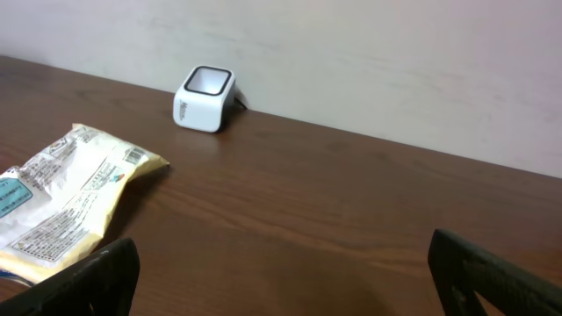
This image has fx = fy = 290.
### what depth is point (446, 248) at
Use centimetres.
Around 8.5cm.

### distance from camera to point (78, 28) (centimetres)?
I'd say 63.4cm.

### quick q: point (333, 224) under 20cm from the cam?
no

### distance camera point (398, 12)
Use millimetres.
I'd estimate 496mm.

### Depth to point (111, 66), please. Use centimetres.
Roughly 66.1cm.

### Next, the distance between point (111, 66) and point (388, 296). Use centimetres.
Around 71.8cm.

